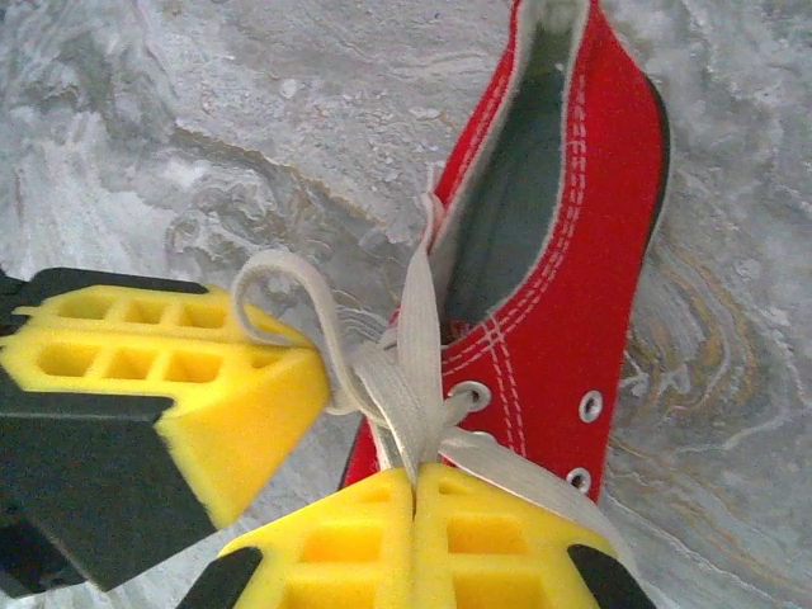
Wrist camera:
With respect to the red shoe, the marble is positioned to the left in the frame.
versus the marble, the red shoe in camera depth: closer
